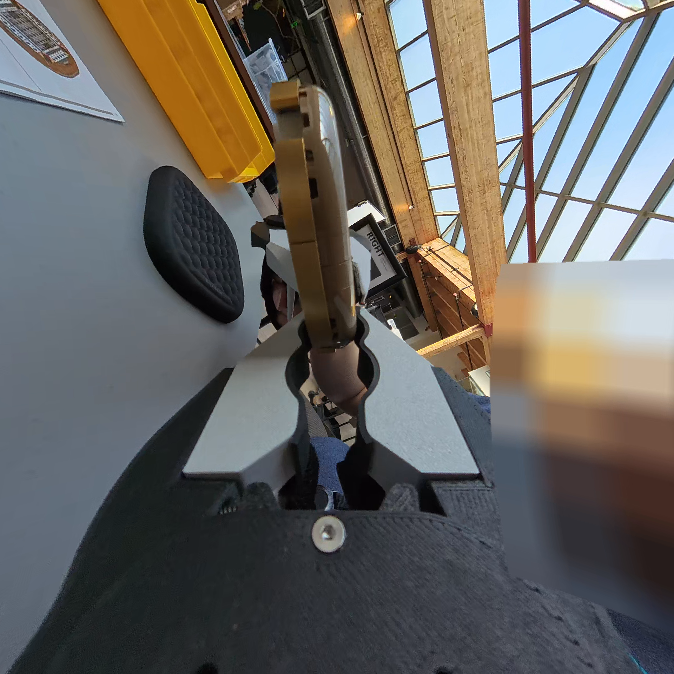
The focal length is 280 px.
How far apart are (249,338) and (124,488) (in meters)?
0.303

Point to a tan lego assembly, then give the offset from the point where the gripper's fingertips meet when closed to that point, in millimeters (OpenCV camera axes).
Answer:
(310, 204), offset (-7, -23, -74)

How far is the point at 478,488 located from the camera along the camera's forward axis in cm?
6.1

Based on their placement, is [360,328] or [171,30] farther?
[171,30]

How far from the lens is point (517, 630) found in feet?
0.131

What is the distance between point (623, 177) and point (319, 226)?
6722mm

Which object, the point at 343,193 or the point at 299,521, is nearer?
the point at 299,521

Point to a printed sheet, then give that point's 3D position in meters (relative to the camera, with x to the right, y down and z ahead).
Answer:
[44, 62], at (-0.225, -0.211, 0.218)

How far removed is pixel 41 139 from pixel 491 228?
5568 mm

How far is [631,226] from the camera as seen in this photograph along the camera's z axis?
14.579ft

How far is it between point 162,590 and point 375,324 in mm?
96

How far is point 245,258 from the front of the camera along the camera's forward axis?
1.525 ft

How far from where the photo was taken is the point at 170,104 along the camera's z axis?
1.308 ft

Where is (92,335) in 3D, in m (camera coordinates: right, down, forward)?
(-0.141, -0.001, 0.163)

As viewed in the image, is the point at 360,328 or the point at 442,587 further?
the point at 360,328

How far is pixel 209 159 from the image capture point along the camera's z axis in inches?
17.06

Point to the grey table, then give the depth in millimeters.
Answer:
[73, 328], 155 millimeters

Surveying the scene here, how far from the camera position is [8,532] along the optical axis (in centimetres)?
10.2

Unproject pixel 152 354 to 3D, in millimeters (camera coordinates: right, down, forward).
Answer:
(-130, 12, 199)

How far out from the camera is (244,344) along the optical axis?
0.337 m
